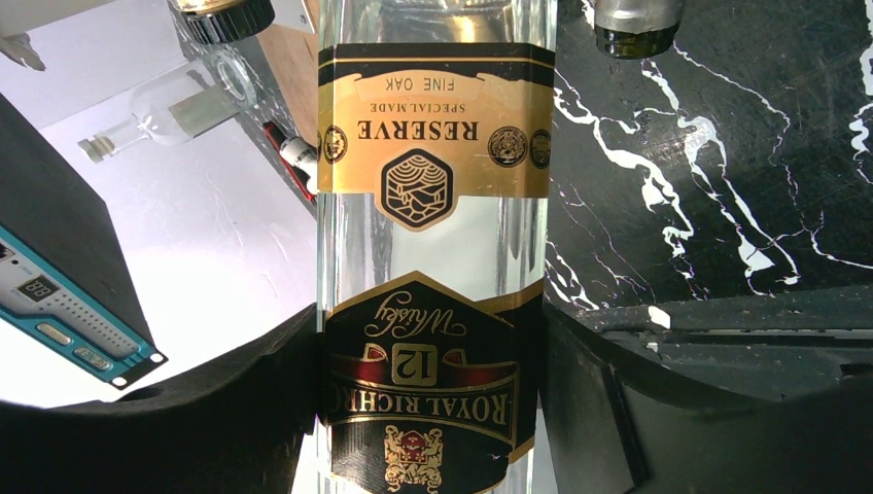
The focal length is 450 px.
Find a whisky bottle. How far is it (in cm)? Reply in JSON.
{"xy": [438, 66], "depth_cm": 10.7}
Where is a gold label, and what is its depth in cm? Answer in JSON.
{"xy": [434, 110], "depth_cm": 10.8}
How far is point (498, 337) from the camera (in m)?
0.114
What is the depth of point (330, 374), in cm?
12.0
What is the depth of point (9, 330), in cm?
29.3
